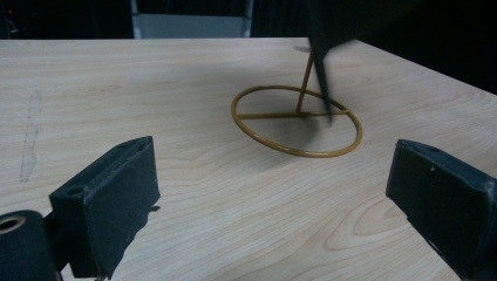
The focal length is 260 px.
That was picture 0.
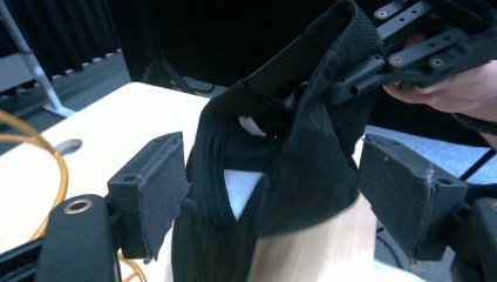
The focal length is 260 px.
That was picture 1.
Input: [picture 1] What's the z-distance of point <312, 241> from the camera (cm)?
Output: 31.6cm
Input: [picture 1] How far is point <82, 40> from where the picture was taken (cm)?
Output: 205.2cm
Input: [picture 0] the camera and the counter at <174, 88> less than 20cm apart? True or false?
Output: False
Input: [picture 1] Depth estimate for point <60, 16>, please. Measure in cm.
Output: 184.1cm
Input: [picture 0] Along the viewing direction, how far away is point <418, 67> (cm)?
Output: 58.1cm
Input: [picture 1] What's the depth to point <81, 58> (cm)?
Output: 212.7cm
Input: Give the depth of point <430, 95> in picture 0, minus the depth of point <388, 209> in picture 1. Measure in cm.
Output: 35.7cm
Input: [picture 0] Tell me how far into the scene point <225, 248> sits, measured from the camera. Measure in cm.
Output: 16.2cm
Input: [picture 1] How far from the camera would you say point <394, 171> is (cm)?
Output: 7.9cm
